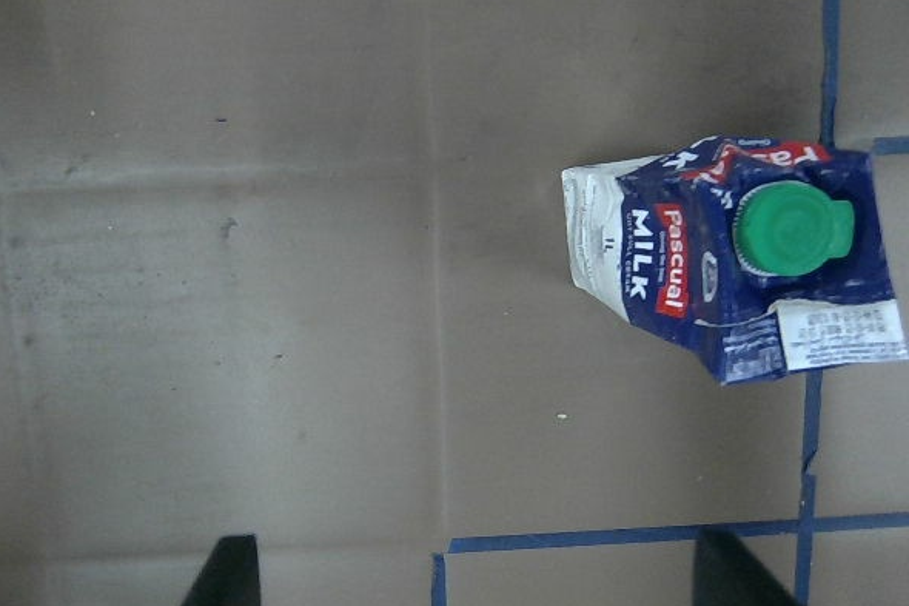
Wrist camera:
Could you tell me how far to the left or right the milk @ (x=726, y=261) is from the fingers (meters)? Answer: 0.093 meters right
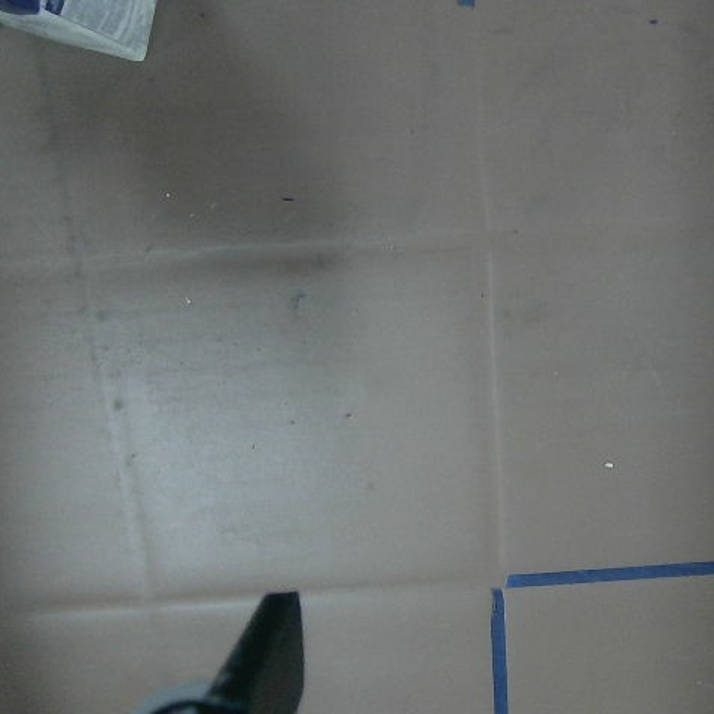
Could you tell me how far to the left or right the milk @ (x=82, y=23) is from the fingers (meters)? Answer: 0.196 meters left
